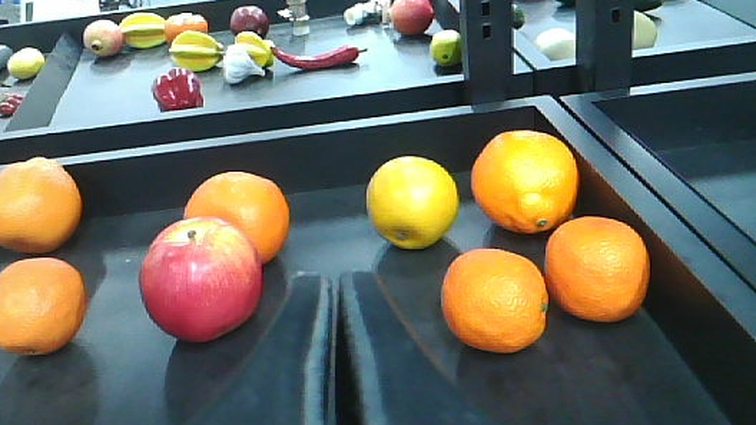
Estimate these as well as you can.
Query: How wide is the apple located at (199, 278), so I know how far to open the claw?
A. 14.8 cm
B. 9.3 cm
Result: B
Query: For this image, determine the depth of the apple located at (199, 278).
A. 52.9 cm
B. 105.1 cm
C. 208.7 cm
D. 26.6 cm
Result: A
